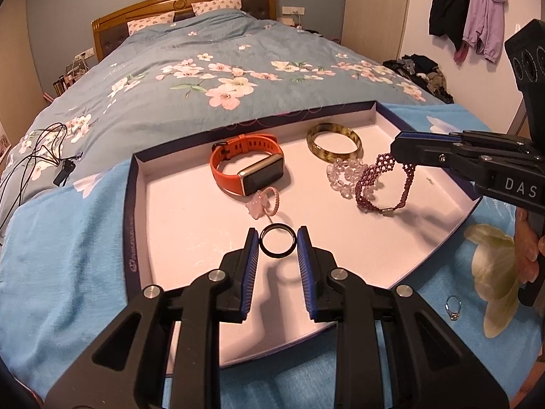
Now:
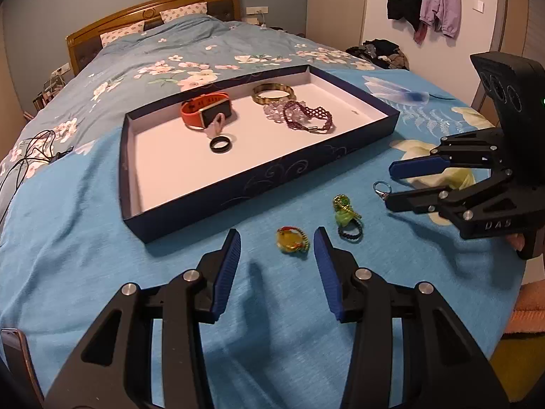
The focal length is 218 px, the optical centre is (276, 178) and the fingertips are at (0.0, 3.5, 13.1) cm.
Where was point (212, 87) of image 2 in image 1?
[255, 124]
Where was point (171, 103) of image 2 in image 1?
[197, 144]
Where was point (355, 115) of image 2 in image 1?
[430, 185]
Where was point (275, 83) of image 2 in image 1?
[336, 123]
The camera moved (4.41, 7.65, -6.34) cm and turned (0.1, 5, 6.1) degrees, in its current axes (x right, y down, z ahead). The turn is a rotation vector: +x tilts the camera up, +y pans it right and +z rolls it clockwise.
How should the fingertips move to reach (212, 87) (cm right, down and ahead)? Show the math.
In image 1: (255, 124)
Lens distortion: too large to triangulate
Estimated depth ≈ 27.5 cm
Right of the camera ≈ -8.9 cm
Down from the camera ≈ -12.7 cm
From the fingertips = (right, down, depth) − fingertips = (-8.9, -12.7, 27.5) − (0.0, 3.5, 13.1) = (-8.9, -16.2, 14.4) cm
Between the fingers? no
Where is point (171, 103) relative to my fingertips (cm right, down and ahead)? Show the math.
In image 1: (197, 144)
Lens distortion: too large to triangulate
Estimated depth ≈ 25.5 cm
Right of the camera ≈ -14.0 cm
Down from the camera ≈ -10.0 cm
From the fingertips = (right, down, depth) − fingertips = (-14.0, -10.0, 25.5) − (0.0, 3.5, 13.1) = (-14.0, -13.5, 12.4) cm
Between the fingers? no
